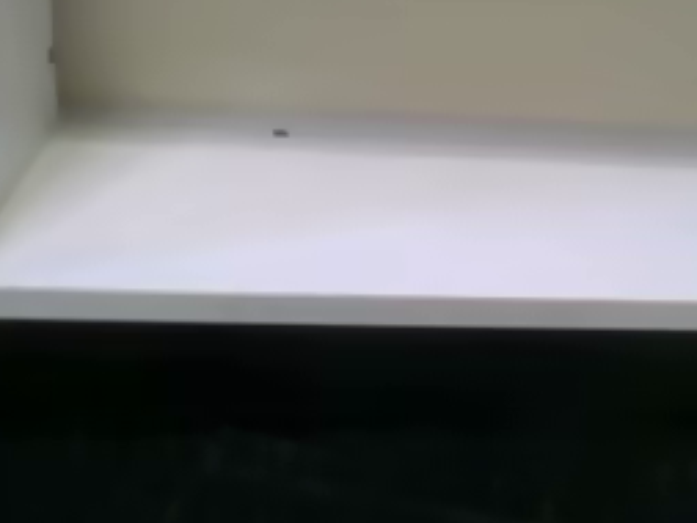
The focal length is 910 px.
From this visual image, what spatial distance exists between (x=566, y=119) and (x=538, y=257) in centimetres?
17.8

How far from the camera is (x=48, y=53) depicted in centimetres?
43.6

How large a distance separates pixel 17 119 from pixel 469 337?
0.807 ft

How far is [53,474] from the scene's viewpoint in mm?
369

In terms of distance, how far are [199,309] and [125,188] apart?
99 millimetres

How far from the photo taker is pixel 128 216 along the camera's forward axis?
35.8 cm

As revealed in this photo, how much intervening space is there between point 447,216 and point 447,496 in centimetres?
11.6

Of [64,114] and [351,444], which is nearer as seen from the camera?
[351,444]

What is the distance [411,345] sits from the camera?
47.1 cm

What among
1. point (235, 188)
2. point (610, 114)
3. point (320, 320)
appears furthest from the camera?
point (610, 114)

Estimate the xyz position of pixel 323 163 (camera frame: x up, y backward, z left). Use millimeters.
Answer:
(46, -424, 11)

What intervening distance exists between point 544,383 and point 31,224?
0.817 ft

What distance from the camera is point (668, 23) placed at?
47.8cm

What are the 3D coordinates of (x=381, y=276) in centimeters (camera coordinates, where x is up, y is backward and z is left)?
(-0.5, -32.3, -1.2)

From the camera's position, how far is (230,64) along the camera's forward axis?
47.9 centimetres

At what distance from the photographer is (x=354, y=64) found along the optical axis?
0.481m

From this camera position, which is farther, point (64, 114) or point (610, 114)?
point (610, 114)

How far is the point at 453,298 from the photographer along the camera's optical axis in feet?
1.028

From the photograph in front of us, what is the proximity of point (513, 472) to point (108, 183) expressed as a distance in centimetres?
21.2

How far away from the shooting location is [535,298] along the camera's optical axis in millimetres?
315

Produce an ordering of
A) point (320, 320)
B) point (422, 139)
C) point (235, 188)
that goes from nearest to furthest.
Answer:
point (320, 320)
point (235, 188)
point (422, 139)

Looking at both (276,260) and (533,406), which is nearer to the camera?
(276,260)

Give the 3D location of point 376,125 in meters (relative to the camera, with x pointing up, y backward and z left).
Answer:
(0.072, -0.480, -0.015)
